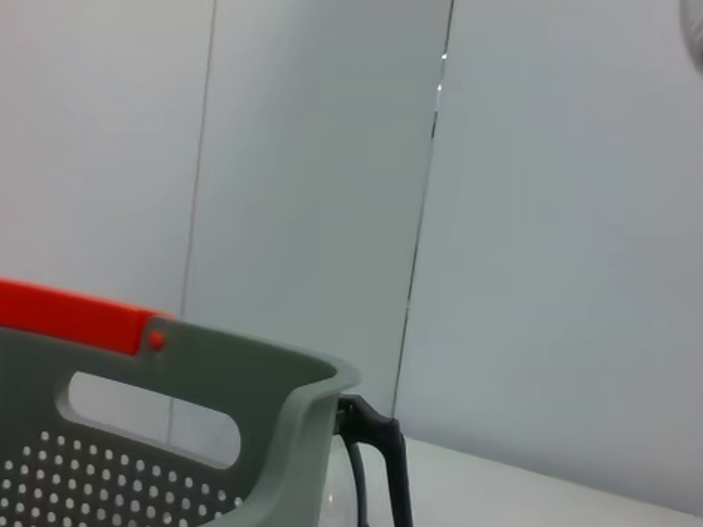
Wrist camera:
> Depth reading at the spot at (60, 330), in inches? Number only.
18
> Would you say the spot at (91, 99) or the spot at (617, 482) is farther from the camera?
spot at (617, 482)
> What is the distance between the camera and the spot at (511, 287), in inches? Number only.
38
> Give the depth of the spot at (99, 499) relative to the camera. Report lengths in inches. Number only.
17
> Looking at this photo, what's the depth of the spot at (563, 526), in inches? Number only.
31
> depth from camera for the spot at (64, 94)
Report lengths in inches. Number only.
21
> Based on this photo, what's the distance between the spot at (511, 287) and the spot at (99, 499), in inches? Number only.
24
